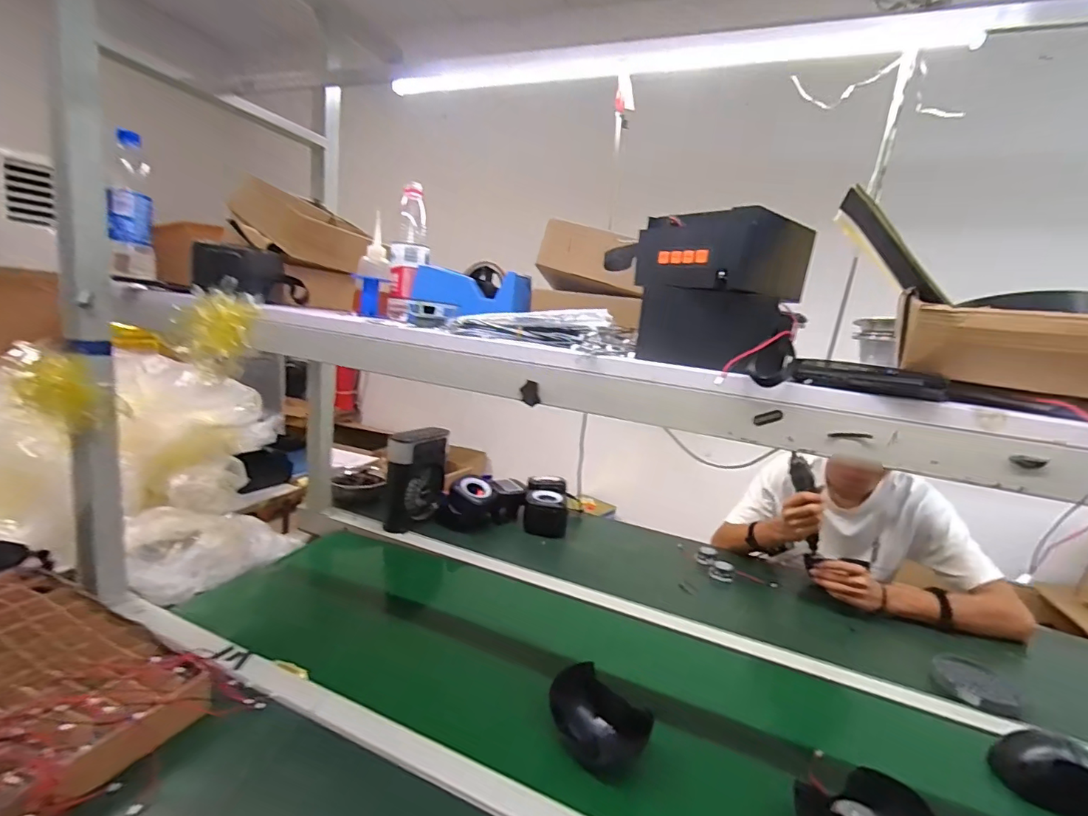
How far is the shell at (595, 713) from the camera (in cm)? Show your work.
Endpoints: (551, 684), (638, 758)
True size: about 14.6 cm
Apparent size = sqrt((638 - 551)^2 + (758 - 684)^2) = 114 px
Focal length: about 490 px
Depth = focal length * true size / apparent size = 490 * 14.6 / 114 = 62.8 cm
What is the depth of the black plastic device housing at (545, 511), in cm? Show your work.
Endpoints: (546, 476), (546, 538)
True size: about 16.5 cm
Apparent size = 538 - 476 = 62 px
Depth = focal length * true size / apparent size = 490 * 16.5 / 62 = 130.4 cm
